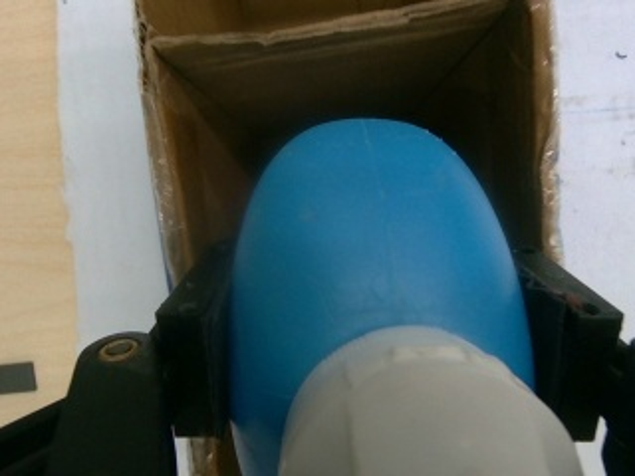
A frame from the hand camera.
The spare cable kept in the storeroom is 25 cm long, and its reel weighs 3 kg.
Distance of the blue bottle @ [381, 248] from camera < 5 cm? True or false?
False.
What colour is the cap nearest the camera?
The cap is a greyish white.
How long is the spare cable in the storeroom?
The spare cable is 25 cm long.
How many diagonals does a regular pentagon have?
A regular pentagon has five diagonals.
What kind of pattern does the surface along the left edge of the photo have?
Light wood grain
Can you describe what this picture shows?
A robot's black gripper holds a blue bottle with a whitish cap over an open cardboard box on a pale surface.
